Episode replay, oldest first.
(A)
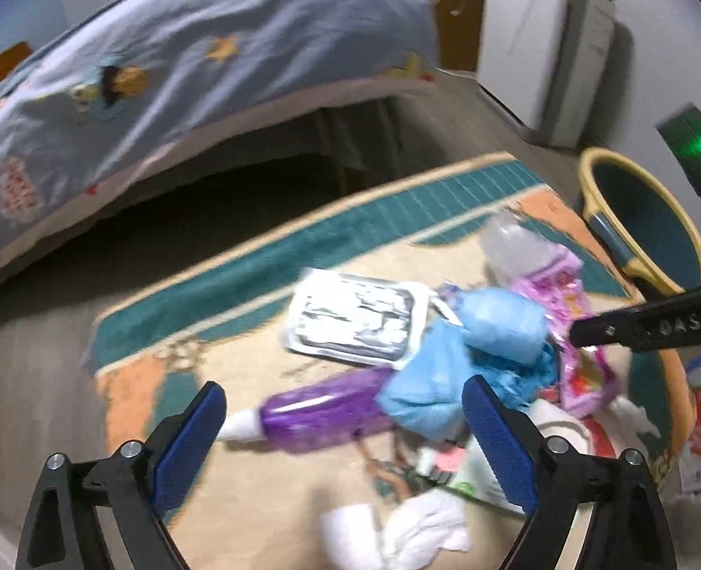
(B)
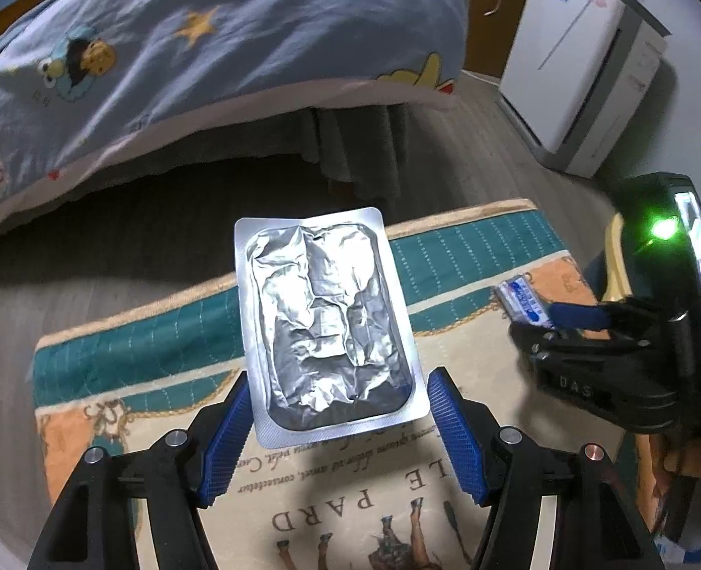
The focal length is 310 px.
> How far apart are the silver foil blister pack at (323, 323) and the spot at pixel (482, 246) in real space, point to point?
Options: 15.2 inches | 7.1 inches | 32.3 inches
7.1 inches
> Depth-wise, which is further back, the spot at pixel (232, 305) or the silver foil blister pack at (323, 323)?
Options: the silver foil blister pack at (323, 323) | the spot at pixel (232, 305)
the spot at pixel (232, 305)
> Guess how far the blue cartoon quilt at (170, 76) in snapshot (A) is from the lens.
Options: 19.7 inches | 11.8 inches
11.8 inches
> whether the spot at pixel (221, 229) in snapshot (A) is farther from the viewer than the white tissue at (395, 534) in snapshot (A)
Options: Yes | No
Yes
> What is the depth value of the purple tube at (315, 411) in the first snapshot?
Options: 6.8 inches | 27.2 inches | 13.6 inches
6.8 inches
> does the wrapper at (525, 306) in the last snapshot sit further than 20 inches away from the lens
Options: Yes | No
No
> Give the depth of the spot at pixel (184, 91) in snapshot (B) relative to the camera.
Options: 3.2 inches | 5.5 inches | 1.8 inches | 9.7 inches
9.7 inches
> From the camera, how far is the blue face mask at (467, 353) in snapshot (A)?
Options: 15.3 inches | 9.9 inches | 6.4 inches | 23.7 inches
6.4 inches
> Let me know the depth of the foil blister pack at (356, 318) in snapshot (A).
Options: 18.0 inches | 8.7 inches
8.7 inches
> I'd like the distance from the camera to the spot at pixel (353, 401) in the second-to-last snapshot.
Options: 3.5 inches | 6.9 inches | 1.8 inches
6.9 inches
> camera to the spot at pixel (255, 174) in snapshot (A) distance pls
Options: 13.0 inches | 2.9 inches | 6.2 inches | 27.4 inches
27.4 inches
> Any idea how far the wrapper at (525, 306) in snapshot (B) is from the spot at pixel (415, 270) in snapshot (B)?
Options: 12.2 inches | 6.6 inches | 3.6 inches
3.6 inches
